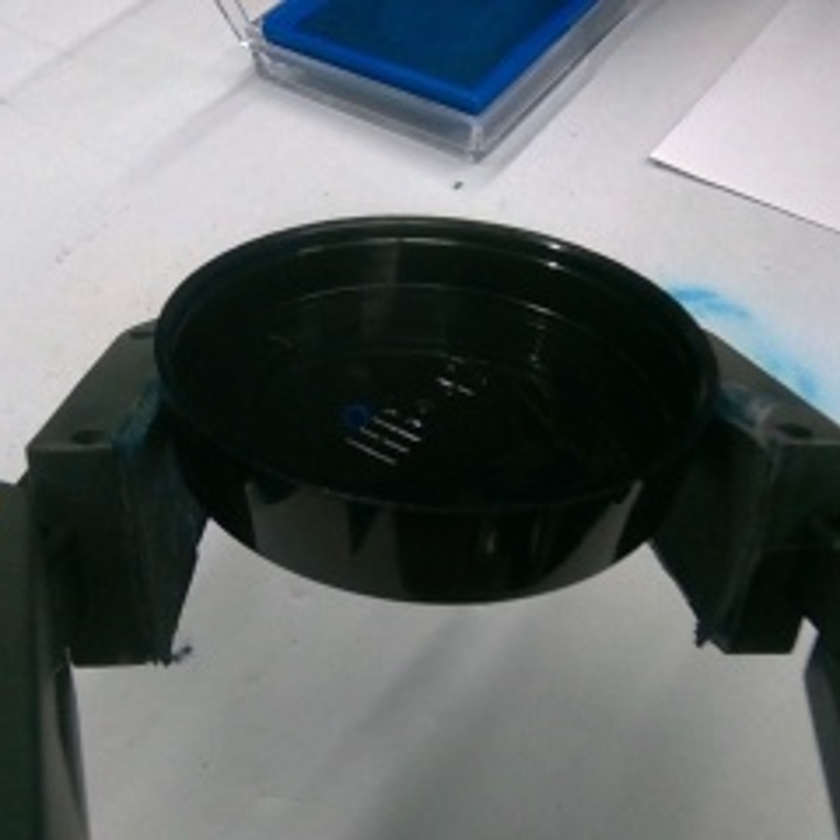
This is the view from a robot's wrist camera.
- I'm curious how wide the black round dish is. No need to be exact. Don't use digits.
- Six centimetres.
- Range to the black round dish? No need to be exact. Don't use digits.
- Twelve centimetres.
